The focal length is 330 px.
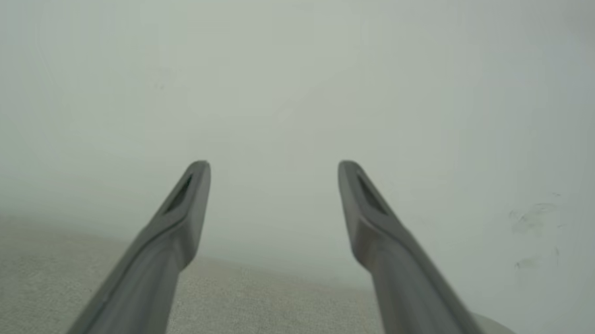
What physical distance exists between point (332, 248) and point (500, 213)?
31.7 centimetres

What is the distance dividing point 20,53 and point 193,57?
385mm

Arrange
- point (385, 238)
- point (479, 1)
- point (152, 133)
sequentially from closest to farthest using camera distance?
1. point (385, 238)
2. point (479, 1)
3. point (152, 133)

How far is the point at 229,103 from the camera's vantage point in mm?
611

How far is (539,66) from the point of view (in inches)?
22.23

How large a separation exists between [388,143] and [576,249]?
15.95 inches

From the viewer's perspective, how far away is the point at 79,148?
2.152 feet

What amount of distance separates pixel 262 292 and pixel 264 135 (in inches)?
11.31

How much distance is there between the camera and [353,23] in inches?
22.22

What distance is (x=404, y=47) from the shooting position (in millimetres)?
570

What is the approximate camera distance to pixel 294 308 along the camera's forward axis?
0.44 meters

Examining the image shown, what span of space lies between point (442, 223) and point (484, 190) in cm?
9.6

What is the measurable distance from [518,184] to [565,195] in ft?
0.28

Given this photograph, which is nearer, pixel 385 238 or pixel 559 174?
pixel 385 238

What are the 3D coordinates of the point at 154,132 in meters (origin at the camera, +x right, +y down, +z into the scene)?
(-0.292, -0.070, 0.635)

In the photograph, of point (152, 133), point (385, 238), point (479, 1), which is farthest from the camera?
point (152, 133)

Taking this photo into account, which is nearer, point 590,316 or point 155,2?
point 155,2

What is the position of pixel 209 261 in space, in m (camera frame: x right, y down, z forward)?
(-0.139, 0.149, 0.508)

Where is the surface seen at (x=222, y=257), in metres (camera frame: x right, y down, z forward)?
(-0.160, 0.191, 0.686)

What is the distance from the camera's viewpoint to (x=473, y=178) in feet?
2.03

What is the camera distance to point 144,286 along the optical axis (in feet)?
0.22

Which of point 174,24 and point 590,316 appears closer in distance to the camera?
point 174,24

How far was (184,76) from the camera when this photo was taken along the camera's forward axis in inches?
23.79
